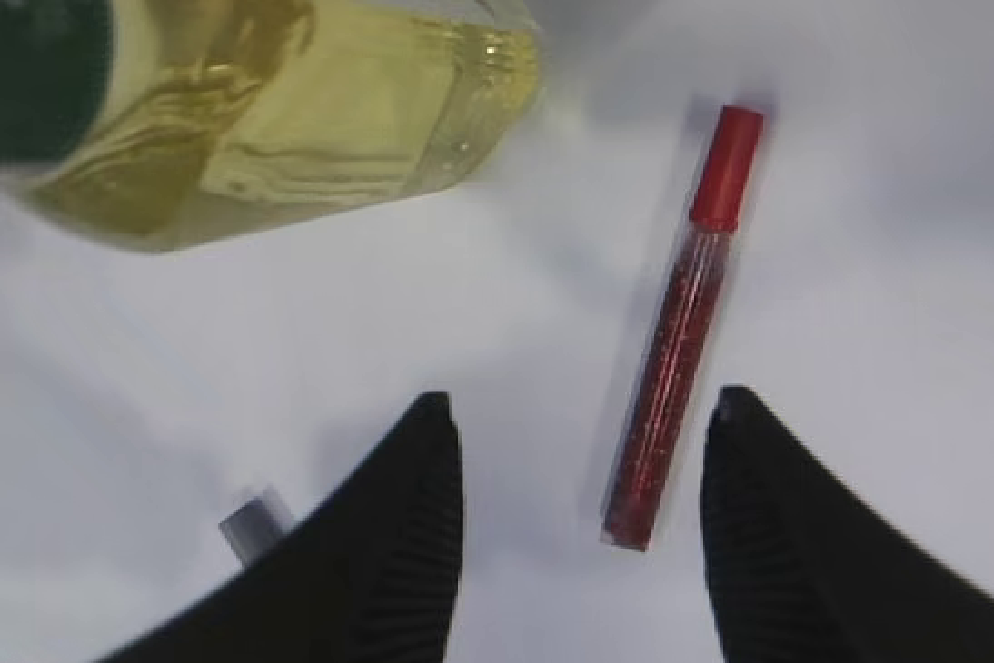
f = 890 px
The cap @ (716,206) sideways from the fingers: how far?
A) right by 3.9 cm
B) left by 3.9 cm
A
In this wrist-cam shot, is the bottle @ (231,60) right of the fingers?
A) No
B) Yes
A
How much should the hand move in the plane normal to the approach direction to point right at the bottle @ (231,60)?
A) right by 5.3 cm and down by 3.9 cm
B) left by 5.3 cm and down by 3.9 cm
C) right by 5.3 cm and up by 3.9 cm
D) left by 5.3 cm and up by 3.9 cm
D
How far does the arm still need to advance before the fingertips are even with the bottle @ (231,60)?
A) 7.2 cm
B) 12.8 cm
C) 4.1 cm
C
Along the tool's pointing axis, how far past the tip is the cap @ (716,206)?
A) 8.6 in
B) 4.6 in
B
